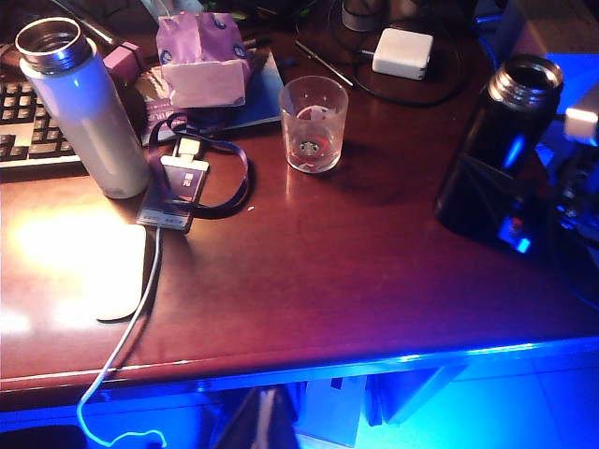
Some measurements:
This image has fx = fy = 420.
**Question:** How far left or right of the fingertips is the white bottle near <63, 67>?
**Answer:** Left by 21 centimeters

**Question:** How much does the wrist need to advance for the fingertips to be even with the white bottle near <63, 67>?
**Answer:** 32 centimeters

